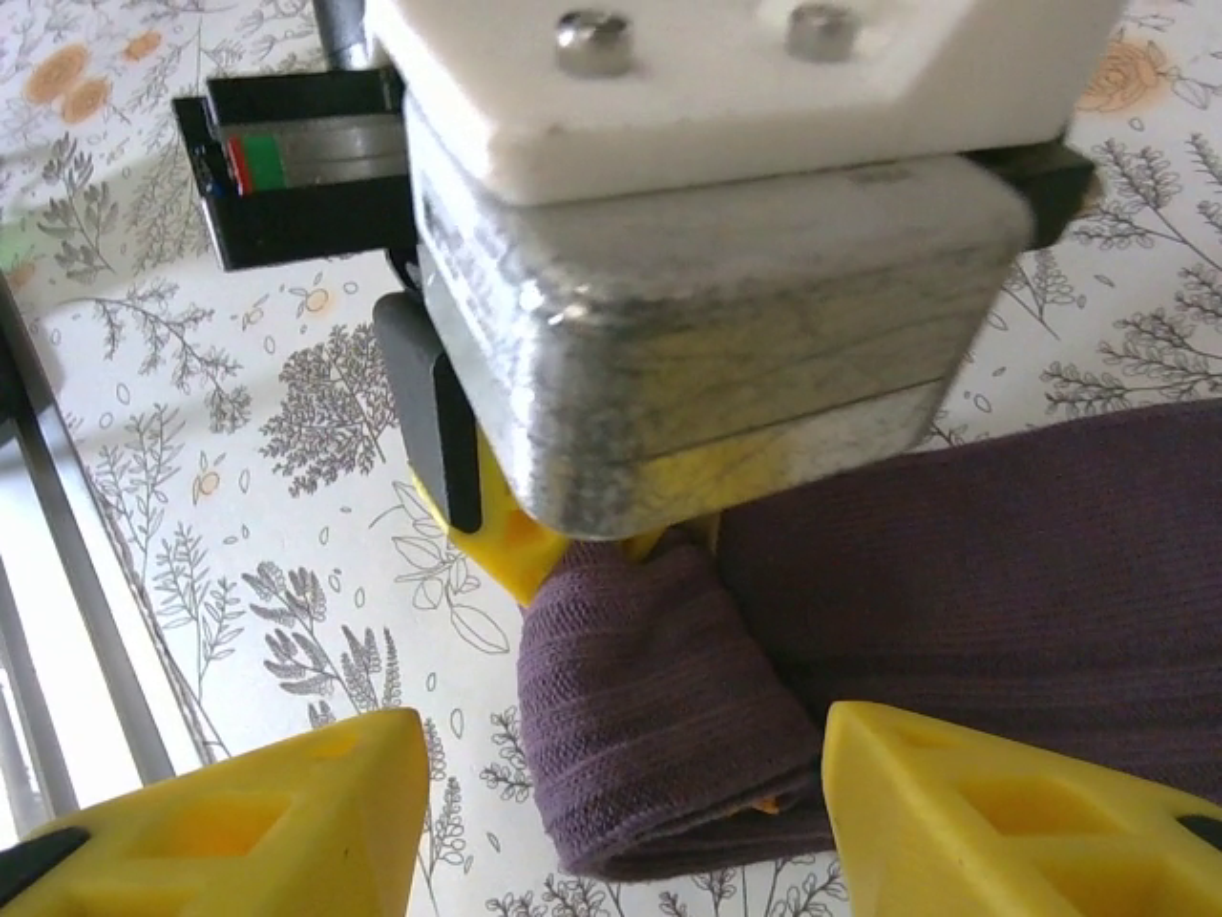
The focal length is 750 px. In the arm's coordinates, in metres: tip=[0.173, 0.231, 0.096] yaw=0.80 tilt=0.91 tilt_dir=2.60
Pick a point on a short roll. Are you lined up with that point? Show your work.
Short roll: at (657, 738)
Where the gripper would land if lowered vertically: (681, 757)
Error right in the image: about -0.003 m
Error up in the image: about 0.004 m
Image right, in the arm's axes = (cos(yaw), sin(yaw)) = (cos(0.80), sin(0.80)) = (0.697, 0.717)
Image up, in the arm's axes = (-sin(yaw), cos(yaw)) = (-0.717, 0.697)
Move = error right * image right + error up * image up = -0.003 * (0.697, 0.717) + 0.004 * (-0.717, 0.697) = (-0.005, 0.001) m
New position = tip + move = (0.173, 0.231) + (-0.005, 0.001) = (0.168, 0.232) m
Distance to move = sqrt((-0.005)^2 + 0.001^2) = 0.005 m
Lined up (within 0.02 m)? 0.005 < 0.02, so yes
